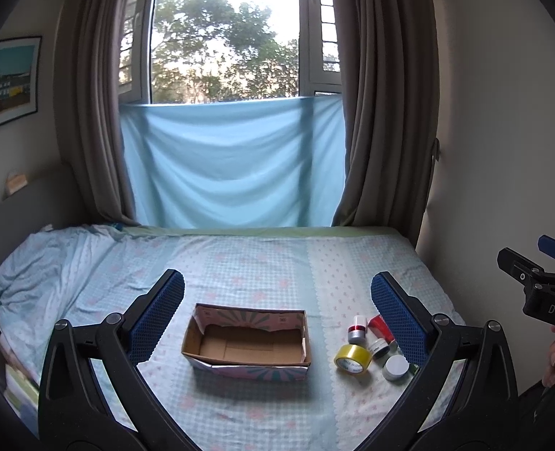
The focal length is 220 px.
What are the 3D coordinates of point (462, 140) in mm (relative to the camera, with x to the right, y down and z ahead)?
(805, -347, 653)

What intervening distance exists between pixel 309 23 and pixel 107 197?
1423mm

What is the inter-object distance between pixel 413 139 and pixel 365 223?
504mm

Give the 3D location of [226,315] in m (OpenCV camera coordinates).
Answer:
(-0.148, 0.264, 0.597)

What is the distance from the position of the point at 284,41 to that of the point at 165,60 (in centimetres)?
66.5

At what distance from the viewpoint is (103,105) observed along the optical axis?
0.75 metres

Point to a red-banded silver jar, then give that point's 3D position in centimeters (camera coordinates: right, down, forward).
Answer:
(356, 330), at (22.6, 30.6, 56.1)

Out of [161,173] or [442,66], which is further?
[161,173]

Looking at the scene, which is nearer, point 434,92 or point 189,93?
point 434,92

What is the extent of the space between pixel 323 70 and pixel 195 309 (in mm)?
1159

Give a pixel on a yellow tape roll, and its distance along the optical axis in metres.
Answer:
(352, 359), 0.450 metres

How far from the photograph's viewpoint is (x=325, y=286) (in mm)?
767

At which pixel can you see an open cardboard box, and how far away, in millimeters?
(247, 340), 591 millimeters

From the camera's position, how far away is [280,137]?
1070 millimetres

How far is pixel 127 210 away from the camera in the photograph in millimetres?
1154

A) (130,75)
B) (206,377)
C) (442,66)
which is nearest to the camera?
(206,377)

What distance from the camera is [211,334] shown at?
59.7 cm

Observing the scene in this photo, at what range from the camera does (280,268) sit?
854 mm

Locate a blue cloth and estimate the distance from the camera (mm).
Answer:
(232, 161), 1133 mm

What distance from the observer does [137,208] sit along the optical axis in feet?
4.22

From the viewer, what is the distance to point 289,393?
0.45 m

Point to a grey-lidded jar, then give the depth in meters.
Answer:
(395, 367), 0.440 meters
